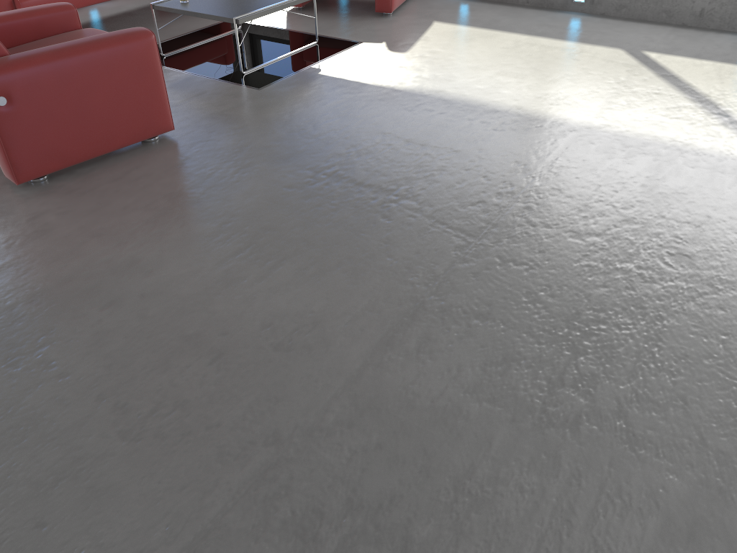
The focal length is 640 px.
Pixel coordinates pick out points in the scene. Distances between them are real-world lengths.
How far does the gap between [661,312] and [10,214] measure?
126 inches

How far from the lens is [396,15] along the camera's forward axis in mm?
6510

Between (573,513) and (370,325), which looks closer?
(573,513)

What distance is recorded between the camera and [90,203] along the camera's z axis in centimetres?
344

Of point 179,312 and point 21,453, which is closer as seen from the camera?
point 21,453

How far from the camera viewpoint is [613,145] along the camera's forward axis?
12.9ft

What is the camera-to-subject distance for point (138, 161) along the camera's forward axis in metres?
3.85

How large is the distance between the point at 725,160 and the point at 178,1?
434 centimetres

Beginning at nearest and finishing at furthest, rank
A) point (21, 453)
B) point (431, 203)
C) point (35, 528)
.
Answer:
point (35, 528)
point (21, 453)
point (431, 203)

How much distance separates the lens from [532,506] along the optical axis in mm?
1906

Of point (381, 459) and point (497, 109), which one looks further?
point (497, 109)

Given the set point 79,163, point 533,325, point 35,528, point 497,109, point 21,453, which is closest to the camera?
point 35,528

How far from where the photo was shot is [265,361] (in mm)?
2430

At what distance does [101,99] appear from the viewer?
3671 mm

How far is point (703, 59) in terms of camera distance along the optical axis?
206 inches

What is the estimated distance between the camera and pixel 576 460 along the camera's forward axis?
6.69ft

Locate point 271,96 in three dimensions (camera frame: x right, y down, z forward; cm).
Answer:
(-71, -133, 471)

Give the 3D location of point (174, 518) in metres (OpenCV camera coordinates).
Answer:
(-0.58, 0.72, 1.89)

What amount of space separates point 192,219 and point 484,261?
1.50 meters

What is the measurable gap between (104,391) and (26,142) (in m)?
1.86

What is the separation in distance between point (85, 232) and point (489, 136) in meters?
2.45

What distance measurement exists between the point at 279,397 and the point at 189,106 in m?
2.97

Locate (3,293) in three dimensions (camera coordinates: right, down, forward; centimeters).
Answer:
(-160, 7, 280)
